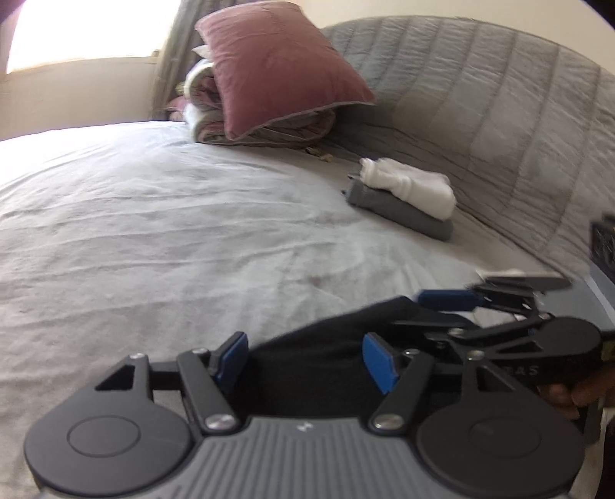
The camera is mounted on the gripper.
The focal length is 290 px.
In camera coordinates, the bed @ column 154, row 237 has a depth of 268 millimeters.
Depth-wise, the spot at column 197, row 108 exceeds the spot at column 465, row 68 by 183 millimeters.
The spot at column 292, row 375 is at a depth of 151 millimeters.
